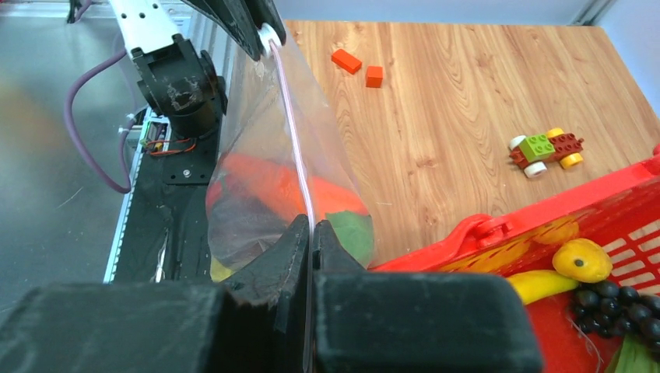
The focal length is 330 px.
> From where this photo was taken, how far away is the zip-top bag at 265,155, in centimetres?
The zip-top bag at 265,155 sits 19.9 centimetres from the camera.
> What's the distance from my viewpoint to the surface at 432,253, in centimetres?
The surface at 432,253 is at a depth of 18.5 centimetres.
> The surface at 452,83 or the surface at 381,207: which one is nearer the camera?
Of the surface at 452,83 and the surface at 381,207, the lower depth value goes to the surface at 381,207.
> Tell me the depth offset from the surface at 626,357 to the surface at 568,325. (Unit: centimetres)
Relative to the surface at 626,357, the surface at 568,325 is further back by 5.3 centimetres.
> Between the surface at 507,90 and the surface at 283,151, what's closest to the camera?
Of the surface at 507,90 and the surface at 283,151, nearest the camera position is the surface at 283,151.
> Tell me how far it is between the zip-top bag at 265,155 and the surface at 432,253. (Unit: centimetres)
The distance separating the zip-top bag at 265,155 and the surface at 432,253 is roughly 11.1 centimetres.
